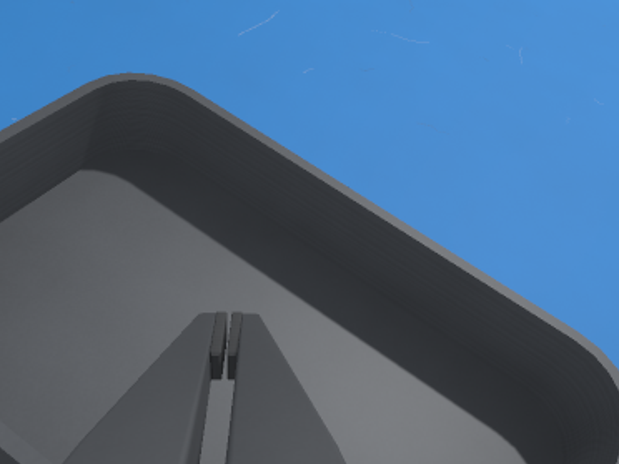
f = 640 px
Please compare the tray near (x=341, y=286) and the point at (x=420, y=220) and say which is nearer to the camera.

The tray near (x=341, y=286).

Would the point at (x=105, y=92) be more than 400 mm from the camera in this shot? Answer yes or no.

No

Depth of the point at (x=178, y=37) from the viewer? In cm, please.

Its depth is about 24.2 cm.

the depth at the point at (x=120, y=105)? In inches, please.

Maybe 7.1 in.

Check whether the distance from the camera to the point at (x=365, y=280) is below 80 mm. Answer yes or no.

No

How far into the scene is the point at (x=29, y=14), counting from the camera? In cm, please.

Maybe 22.9 cm.

